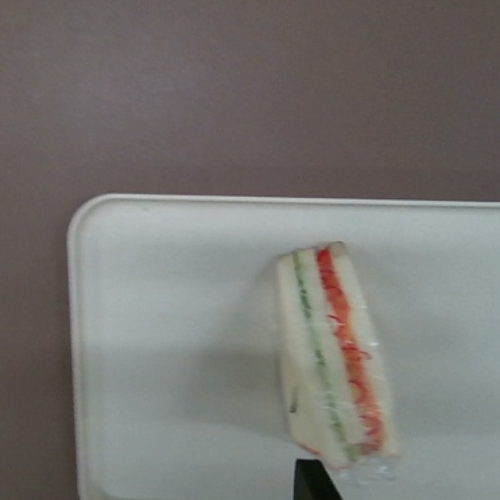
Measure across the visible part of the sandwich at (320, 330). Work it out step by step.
Actual size ≈ 14.4 cm
Endpoints: (300, 250), (353, 463)
Apparent size = √((353 − 300)² + (463 − 250)²) = 219 px
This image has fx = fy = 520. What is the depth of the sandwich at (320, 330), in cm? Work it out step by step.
Distance from the camera = focal length × actual size ÷ apparent size = 520 × 14.4 ÷ 219 = 34.2 cm
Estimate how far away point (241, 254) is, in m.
0.371
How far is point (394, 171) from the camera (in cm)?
35.2
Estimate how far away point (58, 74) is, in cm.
34.6
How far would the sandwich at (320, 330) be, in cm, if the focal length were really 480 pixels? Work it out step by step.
Distance from the camera = focal length × actual size ÷ apparent size = 480 × 14.4 ÷ 219 = 31.6 cm
